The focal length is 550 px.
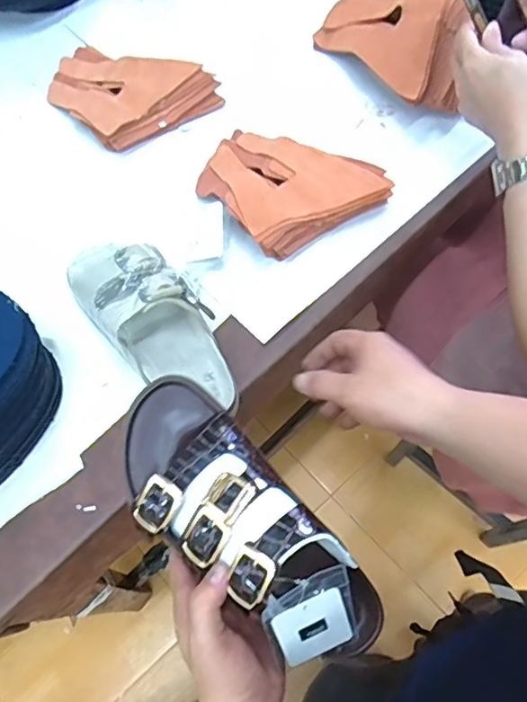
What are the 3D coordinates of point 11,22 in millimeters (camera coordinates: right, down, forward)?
(-342, -442, 765)

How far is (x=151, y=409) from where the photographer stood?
40.9 centimetres

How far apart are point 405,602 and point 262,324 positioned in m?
0.854

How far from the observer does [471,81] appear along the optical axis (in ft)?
1.721

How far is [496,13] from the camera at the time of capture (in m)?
0.597

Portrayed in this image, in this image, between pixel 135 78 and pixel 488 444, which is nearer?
pixel 488 444

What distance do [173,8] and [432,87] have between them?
15.18 inches

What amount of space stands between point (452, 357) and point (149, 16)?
61.5 centimetres

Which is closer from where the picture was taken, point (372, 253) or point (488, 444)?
point (488, 444)

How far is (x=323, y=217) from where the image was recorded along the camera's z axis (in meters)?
0.577

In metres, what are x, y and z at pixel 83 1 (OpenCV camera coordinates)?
(-0.252, -0.486, 0.793)

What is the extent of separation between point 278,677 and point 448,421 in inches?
8.48

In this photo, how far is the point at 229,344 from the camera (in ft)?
1.867

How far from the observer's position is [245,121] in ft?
2.411

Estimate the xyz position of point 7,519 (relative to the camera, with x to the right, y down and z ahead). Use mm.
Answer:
(-239, 158, 495)

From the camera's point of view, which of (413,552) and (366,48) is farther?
(413,552)

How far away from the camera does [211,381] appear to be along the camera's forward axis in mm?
530

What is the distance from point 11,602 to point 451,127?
693 mm

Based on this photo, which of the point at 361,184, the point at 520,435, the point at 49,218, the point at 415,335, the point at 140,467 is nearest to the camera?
the point at 520,435

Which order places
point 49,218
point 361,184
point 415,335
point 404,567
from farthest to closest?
point 404,567
point 415,335
point 49,218
point 361,184

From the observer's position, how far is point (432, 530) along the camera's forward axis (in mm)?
1149

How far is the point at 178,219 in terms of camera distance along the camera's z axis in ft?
2.032

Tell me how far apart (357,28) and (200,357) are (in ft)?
1.498
